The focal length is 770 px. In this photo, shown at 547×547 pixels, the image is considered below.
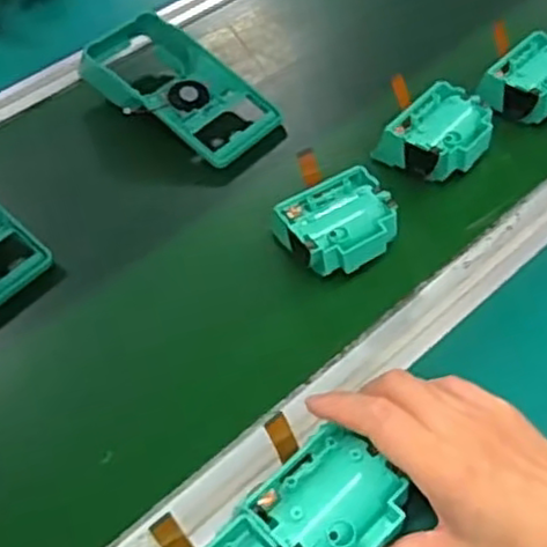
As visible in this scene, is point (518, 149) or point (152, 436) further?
point (518, 149)

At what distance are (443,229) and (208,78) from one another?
259 mm

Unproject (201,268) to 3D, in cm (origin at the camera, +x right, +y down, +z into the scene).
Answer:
(-5.2, -0.4, 57.7)

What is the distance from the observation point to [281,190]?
2.060 ft

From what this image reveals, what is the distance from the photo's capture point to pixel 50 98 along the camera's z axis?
729 mm

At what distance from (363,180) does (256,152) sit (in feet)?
0.423

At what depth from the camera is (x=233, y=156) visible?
2.091 feet

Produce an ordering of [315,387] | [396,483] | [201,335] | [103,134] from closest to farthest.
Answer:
[396,483], [315,387], [201,335], [103,134]

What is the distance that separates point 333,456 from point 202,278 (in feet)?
0.668

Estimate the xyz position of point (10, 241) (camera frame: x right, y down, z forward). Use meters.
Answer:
(-0.196, -0.025, 0.600)

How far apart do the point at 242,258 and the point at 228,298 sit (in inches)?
1.38

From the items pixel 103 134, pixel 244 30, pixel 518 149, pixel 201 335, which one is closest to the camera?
pixel 201 335

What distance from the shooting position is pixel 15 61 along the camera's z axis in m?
0.783

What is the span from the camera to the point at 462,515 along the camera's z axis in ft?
1.202

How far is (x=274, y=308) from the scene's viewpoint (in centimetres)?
55.6

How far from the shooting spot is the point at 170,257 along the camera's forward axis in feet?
1.931

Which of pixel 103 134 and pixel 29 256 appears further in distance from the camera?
pixel 103 134

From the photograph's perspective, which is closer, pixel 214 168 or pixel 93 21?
pixel 214 168

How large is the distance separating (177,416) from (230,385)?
0.041m

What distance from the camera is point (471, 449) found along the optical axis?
14.68 inches

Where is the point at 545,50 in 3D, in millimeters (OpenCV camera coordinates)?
(230, -189, 623)

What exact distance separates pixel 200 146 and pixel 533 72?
0.920 ft

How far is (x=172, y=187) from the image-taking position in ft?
2.079
